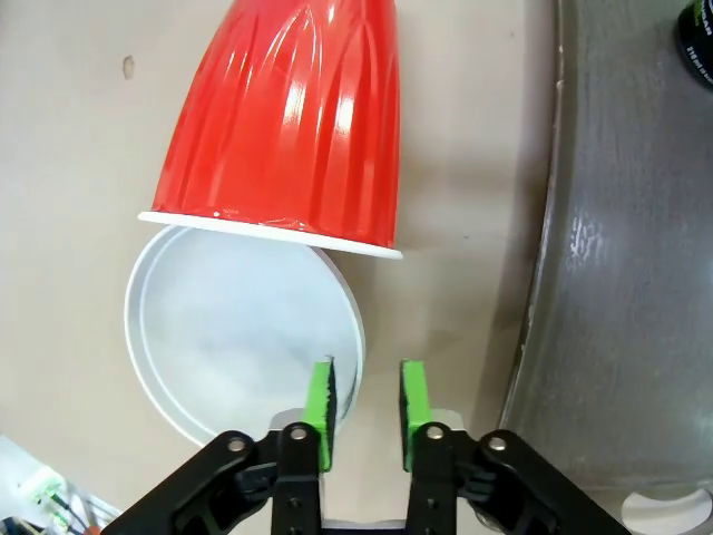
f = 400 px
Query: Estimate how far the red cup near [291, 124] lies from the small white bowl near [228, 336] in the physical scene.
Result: about 12.3cm
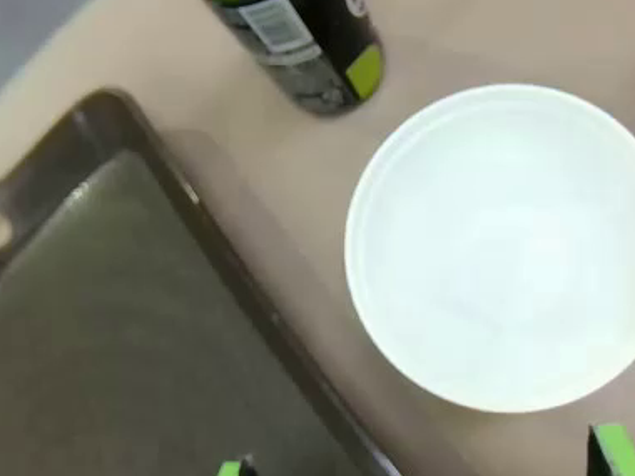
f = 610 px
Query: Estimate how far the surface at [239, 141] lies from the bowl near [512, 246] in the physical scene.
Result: about 14.2cm
